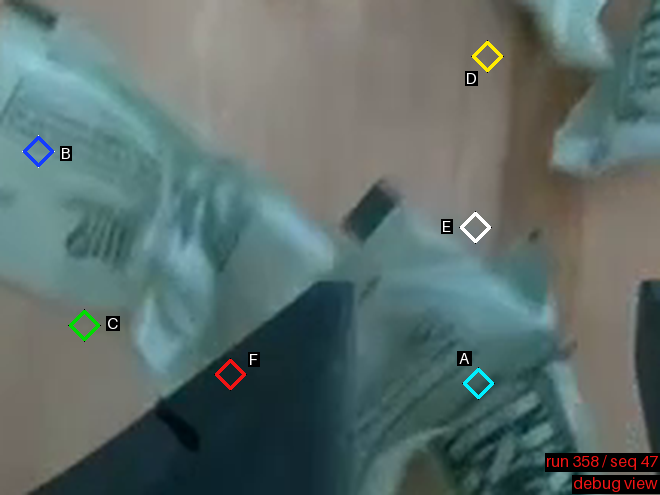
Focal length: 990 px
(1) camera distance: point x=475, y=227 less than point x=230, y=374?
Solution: No.
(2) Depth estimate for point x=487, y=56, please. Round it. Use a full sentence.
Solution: The depth of point x=487, y=56 is 13 centimeters.
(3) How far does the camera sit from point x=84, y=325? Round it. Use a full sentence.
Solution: In this image, the depth of point x=84, y=325 is roughly 13 centimeters.
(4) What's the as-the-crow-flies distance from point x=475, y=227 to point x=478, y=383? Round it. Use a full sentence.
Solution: Going straight from point x=475, y=227 to point x=478, y=383 covers 2 centimeters.
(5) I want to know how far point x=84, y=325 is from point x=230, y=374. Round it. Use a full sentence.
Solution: A straight line from point x=84, y=325 to point x=230, y=374 would be 5 centimeters long.
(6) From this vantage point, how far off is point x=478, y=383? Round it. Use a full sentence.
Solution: Relative to the camera, point x=478, y=383 sits at a depth of 12 centimeters.
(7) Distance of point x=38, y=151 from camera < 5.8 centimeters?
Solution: No.
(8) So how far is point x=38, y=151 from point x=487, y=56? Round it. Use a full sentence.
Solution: The direct distance between point x=38, y=151 and point x=487, y=56 works out to 6 centimeters.
